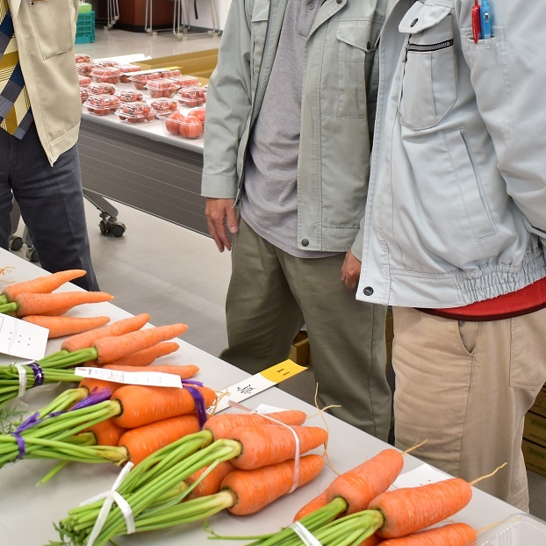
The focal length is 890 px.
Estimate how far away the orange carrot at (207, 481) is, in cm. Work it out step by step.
Opposite edges: (188, 482), (232, 464)
Physical span ≈ 6.7 cm
Apparent span = √((232 - 188)² + (482 - 464)²) = 48 px
Distance from the camera = focal length × physical span / apparent span = 890 × 6.7 / 48 = 124.2 cm
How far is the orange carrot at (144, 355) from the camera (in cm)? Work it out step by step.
Opposite edges: (118, 364), (177, 342)
Physical span ≈ 11.4 cm
Apparent span = √((177 - 118)² + (364 - 342)²) = 63 px
Distance from the camera = focal length × physical span / apparent span = 890 × 11.4 / 63 = 161.0 cm
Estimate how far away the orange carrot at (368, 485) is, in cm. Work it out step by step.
Opposite edges: (325, 504), (403, 458)
Physical span ≈ 12.1 cm
Apparent span = √((403 - 325)² + (504 - 458)²) = 91 px
Distance from the camera = focal length × physical span / apparent span = 890 × 12.1 / 91 = 118.3 cm
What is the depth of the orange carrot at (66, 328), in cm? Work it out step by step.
Opposite edges: (22, 318), (109, 319)
Physical span ≈ 16.7 cm
Apparent span = √((109 - 22)² + (319 - 318)²) = 87 px
Distance from the camera = focal length × physical span / apparent span = 890 × 16.7 / 87 = 170.8 cm
